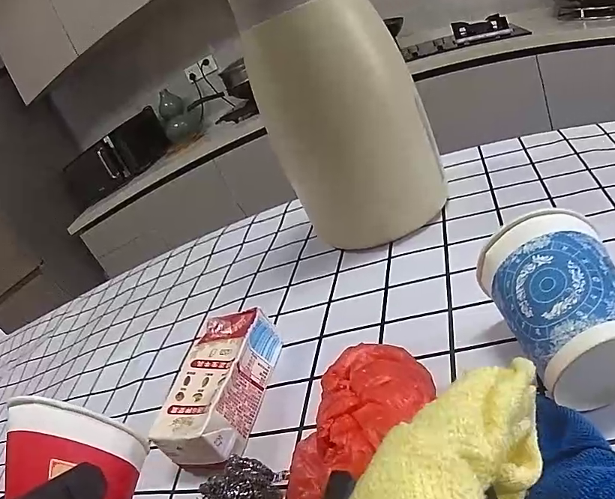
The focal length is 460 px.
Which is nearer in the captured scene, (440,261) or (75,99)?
(440,261)

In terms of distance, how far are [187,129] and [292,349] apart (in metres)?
2.011

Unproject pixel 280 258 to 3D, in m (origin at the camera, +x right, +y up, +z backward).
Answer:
(-0.027, -0.009, -0.450)

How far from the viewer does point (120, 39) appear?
2075mm

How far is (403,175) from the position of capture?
1.165 ft

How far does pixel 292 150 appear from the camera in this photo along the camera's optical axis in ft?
1.198

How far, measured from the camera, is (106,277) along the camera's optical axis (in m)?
2.296

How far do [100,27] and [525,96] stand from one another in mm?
1733

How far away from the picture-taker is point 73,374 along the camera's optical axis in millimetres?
487

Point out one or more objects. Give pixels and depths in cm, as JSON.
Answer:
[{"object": "orange plastic bag", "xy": [364, 405], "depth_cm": 18.2}, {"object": "tall beige jug", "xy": [341, 121], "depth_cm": 33.5}, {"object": "small carton", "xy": [221, 390], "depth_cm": 26.2}, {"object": "blue patterned cup", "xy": [566, 315], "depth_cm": 16.5}]

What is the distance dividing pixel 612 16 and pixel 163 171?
1877 mm

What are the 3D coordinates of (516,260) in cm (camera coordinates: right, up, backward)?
(9.7, -0.2, -20.1)

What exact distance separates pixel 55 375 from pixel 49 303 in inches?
73.10

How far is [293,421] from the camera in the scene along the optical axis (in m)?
0.260

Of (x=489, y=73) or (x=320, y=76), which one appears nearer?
(x=320, y=76)

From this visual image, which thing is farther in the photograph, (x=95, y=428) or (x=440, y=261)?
(x=440, y=261)

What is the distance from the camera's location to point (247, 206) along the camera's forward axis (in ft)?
6.107

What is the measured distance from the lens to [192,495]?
0.247m
